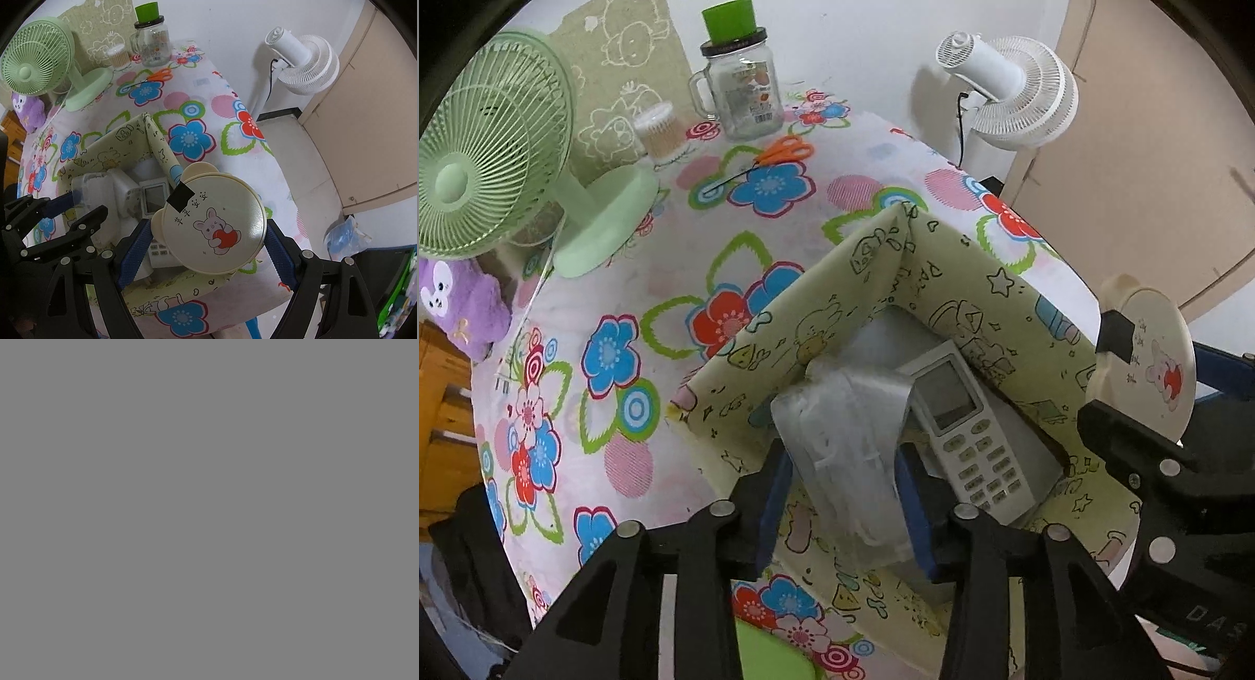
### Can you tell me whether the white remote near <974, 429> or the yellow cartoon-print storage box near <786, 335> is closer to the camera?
the yellow cartoon-print storage box

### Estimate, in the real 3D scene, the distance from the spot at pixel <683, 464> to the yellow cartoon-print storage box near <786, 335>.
~5.5 inches

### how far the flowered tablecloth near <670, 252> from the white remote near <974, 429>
~11.5 inches

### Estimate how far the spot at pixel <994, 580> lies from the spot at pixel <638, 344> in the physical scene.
~11.1 inches

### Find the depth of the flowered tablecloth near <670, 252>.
~10.3 inches

